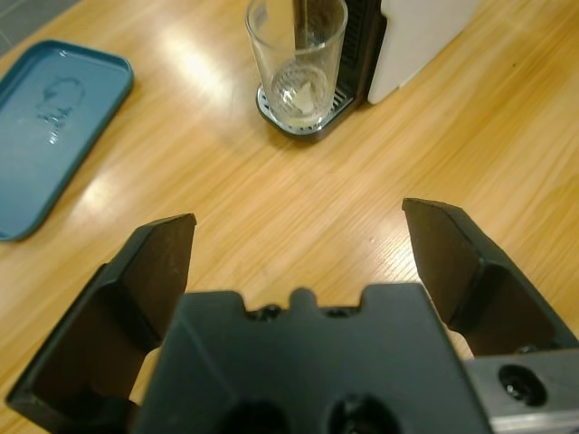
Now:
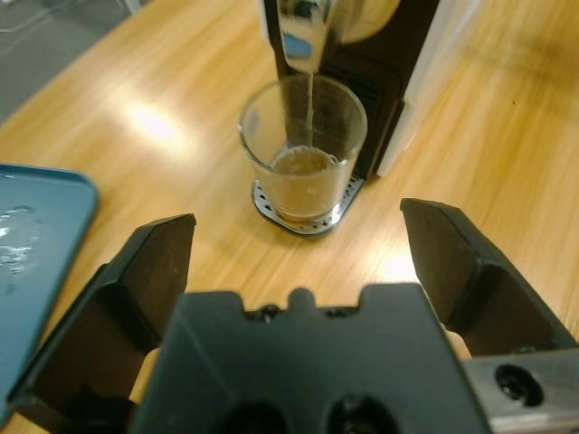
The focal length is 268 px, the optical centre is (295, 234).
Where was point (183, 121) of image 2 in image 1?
[213, 30]
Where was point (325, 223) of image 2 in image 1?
[312, 127]
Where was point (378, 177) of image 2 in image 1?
[369, 104]
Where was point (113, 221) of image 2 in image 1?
[141, 102]
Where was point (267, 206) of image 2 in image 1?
[266, 106]
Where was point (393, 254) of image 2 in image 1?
[364, 169]
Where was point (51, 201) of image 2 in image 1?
[94, 78]
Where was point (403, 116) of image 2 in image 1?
[387, 34]
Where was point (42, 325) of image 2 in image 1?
[74, 168]
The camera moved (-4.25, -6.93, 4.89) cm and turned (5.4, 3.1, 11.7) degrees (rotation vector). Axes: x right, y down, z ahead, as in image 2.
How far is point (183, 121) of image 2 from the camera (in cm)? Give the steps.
Match in image 1: (213, 30)
Lens distortion: small
Without the rotation = (213, 30) rotated by (-5.4, -3.1, -11.7) degrees = (167, 84)
Shift in y = 84 − 121 = -37 px
Pixels from centre = 84 − 234 = -150 px
Depth = (focal length × move down − pixels from centre × move ahead) / shift = (268 × (-6.93) − (-150) × 4.89) / (-37) = (-1857.24 − (-733.5)) / (-37) = -1123.74 / (-37) = 30.4 cm
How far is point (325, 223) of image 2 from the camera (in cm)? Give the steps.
Match in image 1: (312, 127)
Lens distortion: small
Without the rotation = (312, 127) rotated by (-5.4, -3.1, -11.7) degrees = (278, 155)
Shift in y = 155 − 223 = -68 px
Pixels from centre = 155 − 234 = -79 px
Depth = (focal length × move down − pixels from centre × move ahead) / shift = (268 × (-6.93) − (-79) × 4.89) / (-68) = (-1857.24 − (-386.31)) / (-68) = -1470.93 / (-68) = 21.6 cm
